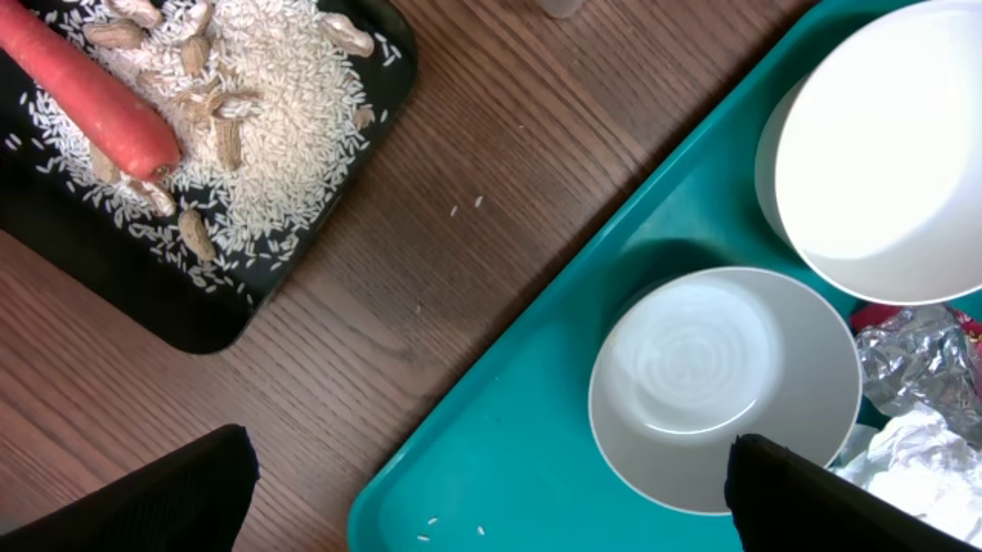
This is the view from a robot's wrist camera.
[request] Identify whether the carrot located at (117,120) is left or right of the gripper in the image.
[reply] Left
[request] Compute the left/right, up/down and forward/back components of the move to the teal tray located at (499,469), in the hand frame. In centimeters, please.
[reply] 0.4 cm to the right, then 15.4 cm down, then 13.8 cm forward
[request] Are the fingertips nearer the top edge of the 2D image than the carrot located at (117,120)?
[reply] No
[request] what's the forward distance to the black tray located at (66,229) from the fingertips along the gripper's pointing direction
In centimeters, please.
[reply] 17.3 cm
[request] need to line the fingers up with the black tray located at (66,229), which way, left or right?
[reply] Left
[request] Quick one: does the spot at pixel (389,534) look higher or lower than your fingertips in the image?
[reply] Lower
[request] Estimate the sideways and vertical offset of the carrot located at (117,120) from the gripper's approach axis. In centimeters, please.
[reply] 17.1 cm to the left, then 3.7 cm up
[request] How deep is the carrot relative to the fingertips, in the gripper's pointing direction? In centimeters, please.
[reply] 16.3 cm
